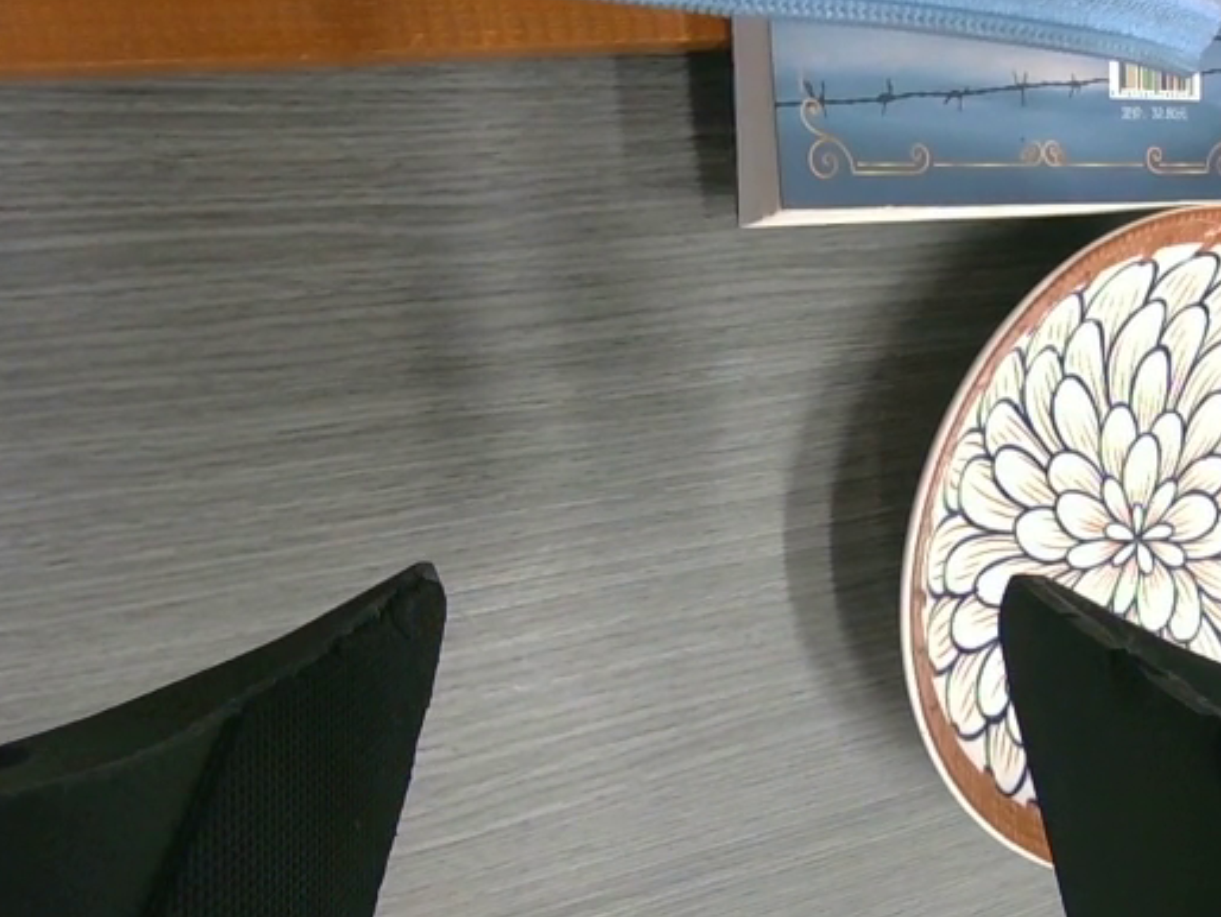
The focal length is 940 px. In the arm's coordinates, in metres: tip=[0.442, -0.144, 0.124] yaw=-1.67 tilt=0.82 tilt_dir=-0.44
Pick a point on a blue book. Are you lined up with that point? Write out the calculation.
Blue book: pixel (868, 124)
Spot straight below the gripper: (597, 498)
Gap right in the picture ~ 0.054 m
Gap up in the picture ~ 0.089 m
Picture right, in the arm's axes = (cos(yaw), sin(yaw)) = (cos(-1.67), sin(-1.67)) = (-0.099, -0.995)
Picture up, in the arm's axes = (-sin(yaw), cos(yaw)) = (0.995, -0.099)
Move = gap right * picture right + gap up * picture up = 0.054 * (-0.099, -0.995) + 0.089 * (0.995, -0.099) = (0.083, -0.063) m
Target = tip + move = (0.442, -0.144) + (0.083, -0.063) = (0.525, -0.207) m
Length of the move = sqrt(0.083**2 + (-0.063)**2) = 0.104 m
Lined up (within 0.02 m)? 0.104 >= 0.02, so no
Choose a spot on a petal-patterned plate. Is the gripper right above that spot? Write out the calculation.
Petal-patterned plate: pixel (1188, 435)
Spot straight below the gripper: (597, 498)
Gap right in the picture ~ 0.197 m
Gap up in the picture ~ 0.012 m
Picture right, in the arm's axes = (cos(yaw), sin(yaw)) = (cos(-1.67), sin(-1.67)) = (-0.099, -0.995)
Picture up, in the arm's axes = (-sin(yaw), cos(yaw)) = (0.995, -0.099)
Move = gap right * picture right + gap up * picture up = 0.197 * (-0.099, -0.995) + 0.012 * (0.995, -0.099) = (-0.008, -0.197) m
Target = tip + move = (0.442, -0.144) + (-0.008, -0.197) = (0.434, -0.341) m
Length of the move = sqrt((-0.008)**2 + (-0.197)**2) = 0.197 m
Lined up (within 0.02 m)? 0.197 >= 0.02, so no
